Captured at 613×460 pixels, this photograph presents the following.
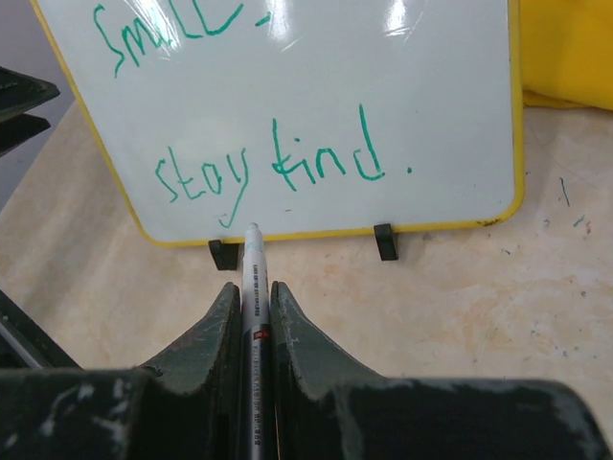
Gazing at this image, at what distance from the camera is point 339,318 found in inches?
13.80

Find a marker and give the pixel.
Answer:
(253,269)

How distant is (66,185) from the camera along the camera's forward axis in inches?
23.32

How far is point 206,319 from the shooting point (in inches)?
4.09

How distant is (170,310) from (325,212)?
7.90 inches

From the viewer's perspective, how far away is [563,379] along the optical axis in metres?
0.28

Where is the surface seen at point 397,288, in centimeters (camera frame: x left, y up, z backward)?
(-7.2, -4.8, -34.3)

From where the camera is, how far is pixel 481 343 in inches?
11.95

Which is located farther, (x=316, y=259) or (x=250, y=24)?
(x=316, y=259)

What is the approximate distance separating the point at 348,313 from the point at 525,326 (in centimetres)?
12.7

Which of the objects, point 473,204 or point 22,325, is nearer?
point 473,204

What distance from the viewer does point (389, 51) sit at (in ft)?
0.88

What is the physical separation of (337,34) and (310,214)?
138 mm

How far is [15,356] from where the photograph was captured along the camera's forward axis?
48.1 centimetres

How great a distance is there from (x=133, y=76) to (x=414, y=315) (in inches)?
11.77

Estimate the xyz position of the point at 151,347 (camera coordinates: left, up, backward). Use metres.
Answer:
(0.159, -0.120, -0.412)

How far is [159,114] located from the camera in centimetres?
34.5

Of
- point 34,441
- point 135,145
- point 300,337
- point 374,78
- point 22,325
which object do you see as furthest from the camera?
point 22,325
